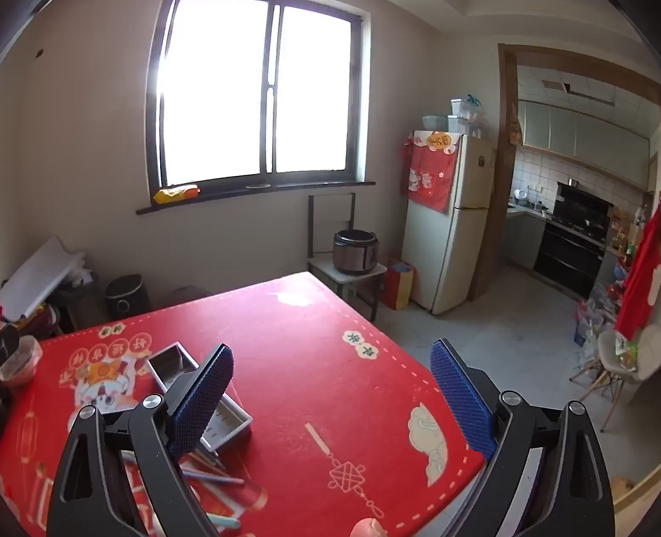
which one closer to camera, the point at (158, 274) or the point at (467, 254)?
A) the point at (158, 274)
B) the point at (467, 254)
A)
Depth to the point at (308, 375), please.
A) 0.88 metres
B) 0.52 metres
C) 1.49 metres
B)
From the viewpoint of this shot, is the point at (460, 274) under 1 metre away?
A) No
B) Yes
A)
Checking: how far is the point at (460, 274) from the point at (467, 254)?
A) 0.16 metres
B) 0.31 metres
A)
Depth reading at the point at (235, 354)?
A) 0.32 metres
B) 0.56 metres
C) 0.97 metres
B)
Q: distance between the point at (308, 102) and the point at (235, 354)?
A) 1.61 metres
B) 3.43 metres
A)
Depth difference? the point at (308, 102) vs. the point at (360, 412).
A) 0.62 metres
B) 1.82 metres
C) 1.06 metres
C)
